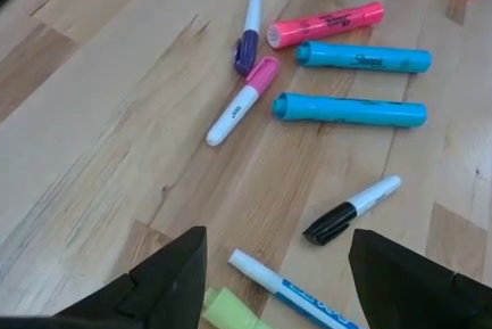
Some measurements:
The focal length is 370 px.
What is the remaining forward travel for the fingers to reach the blue-and-white pen at pixel (289, 293)? No need to be exact. -> 7 centimetres
State the distance between the gripper fingertips and the black-capped white marker at pixel (330, 227). No need to be exact. -> 12 centimetres
Work out how much the end effector should move sideways and vertically to point at the blue-and-white pen at pixel (289, 293). No need to be exact. -> right: 1 centimetre, then down: 7 centimetres
